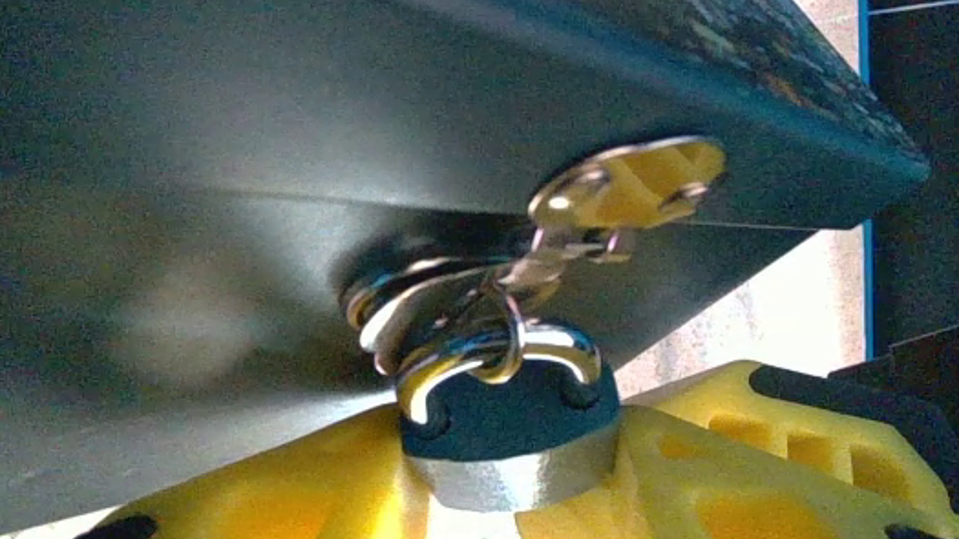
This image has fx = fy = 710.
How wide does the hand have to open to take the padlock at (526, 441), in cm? Somewhere near 2.5 cm.
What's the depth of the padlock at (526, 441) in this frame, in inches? 3.1 in from the camera.
